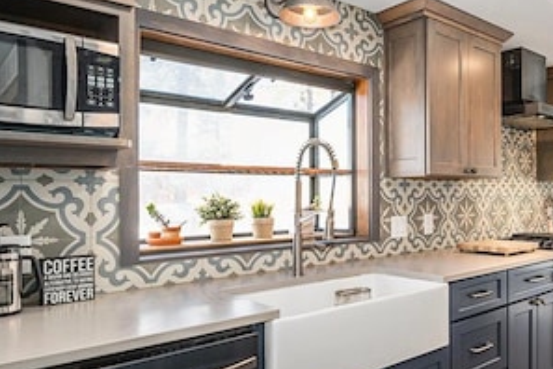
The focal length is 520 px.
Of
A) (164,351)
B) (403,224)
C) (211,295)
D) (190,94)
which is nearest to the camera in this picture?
(164,351)

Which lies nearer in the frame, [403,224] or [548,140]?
[403,224]

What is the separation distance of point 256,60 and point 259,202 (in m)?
0.71

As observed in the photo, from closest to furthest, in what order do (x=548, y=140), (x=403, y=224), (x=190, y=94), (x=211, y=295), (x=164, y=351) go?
(x=164, y=351), (x=211, y=295), (x=190, y=94), (x=403, y=224), (x=548, y=140)

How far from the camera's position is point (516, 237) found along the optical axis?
145 inches

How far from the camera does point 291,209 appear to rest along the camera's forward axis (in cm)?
290

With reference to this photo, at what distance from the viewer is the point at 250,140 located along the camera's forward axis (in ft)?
9.10

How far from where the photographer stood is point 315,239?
2761mm

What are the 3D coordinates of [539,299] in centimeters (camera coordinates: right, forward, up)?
(152, 273, -67)

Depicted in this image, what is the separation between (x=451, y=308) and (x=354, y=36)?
1618mm

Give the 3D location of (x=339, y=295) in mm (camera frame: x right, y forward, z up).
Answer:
(313, 2434, -528)

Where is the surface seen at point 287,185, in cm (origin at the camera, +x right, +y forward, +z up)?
(9, 289, -1)

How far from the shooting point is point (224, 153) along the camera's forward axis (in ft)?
8.81

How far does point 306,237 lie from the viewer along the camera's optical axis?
2.69 meters

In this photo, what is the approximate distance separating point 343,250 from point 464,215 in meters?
1.17

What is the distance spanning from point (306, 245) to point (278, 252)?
0.16 metres

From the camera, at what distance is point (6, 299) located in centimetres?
190

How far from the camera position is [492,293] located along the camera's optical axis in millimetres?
2468

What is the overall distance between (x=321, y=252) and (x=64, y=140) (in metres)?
1.41

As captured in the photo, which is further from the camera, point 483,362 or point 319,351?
point 483,362

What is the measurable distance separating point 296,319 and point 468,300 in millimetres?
1044

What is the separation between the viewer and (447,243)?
335 cm
